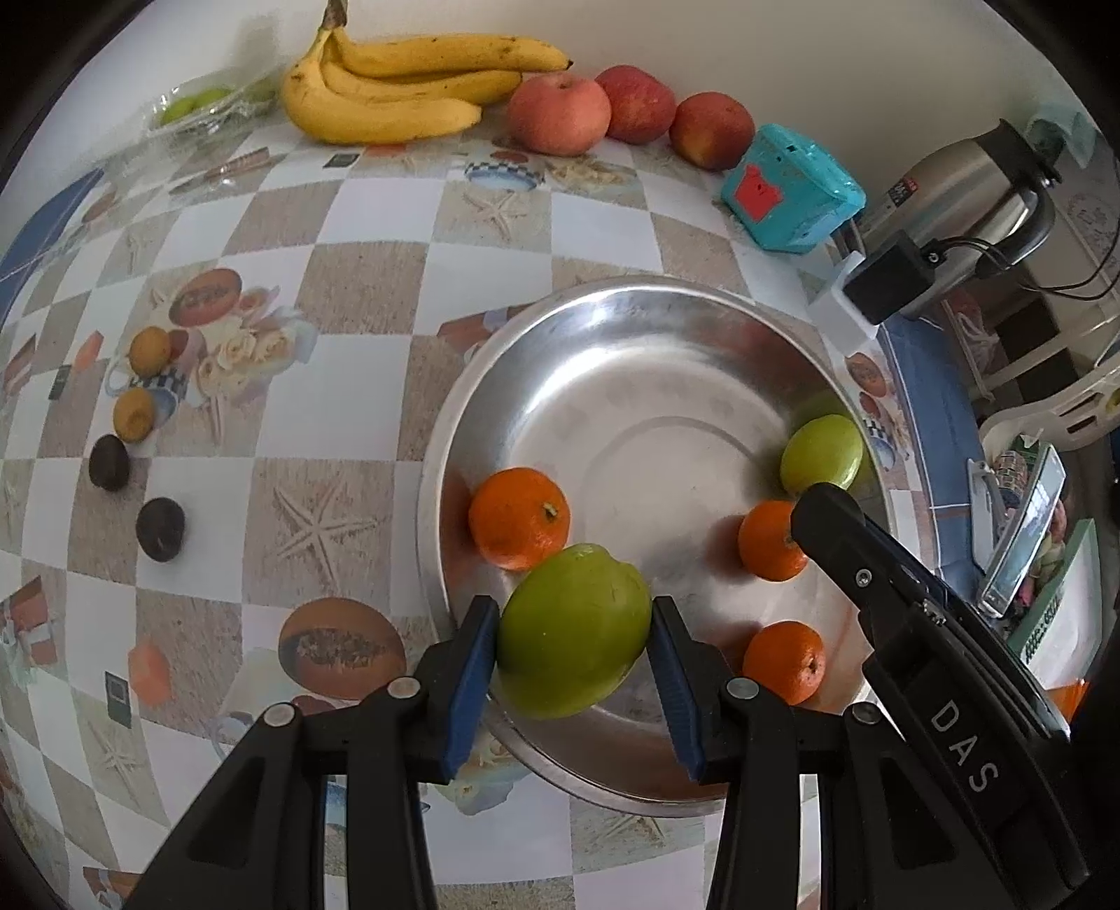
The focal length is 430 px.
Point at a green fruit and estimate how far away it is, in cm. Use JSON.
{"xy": [573, 630], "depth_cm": 9.9}
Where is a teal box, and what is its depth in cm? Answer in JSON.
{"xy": [787, 191], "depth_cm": 21.5}
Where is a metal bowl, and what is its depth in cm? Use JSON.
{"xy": [659, 400], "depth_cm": 20.0}
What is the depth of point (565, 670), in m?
0.100
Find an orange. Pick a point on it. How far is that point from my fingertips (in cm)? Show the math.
Where the fingertips would meet: at (566, 604), depth ≈ 13.1 cm
Orange: at (519, 516), depth ≈ 13.9 cm
Ahead = object depth - fingertip depth = 13.9 - 13.1 = 0.8 cm
Right of the fingertips ≈ -1.6 cm
Down from the fingertips ≈ -2.7 cm
Total distance = sqrt(ahead^2 + right^2 + down^2) = sqrt(0.8^2 + (-1.6)^2 + (-2.7)^2) = 3.2 cm
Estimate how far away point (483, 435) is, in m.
0.155
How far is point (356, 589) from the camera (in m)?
0.147
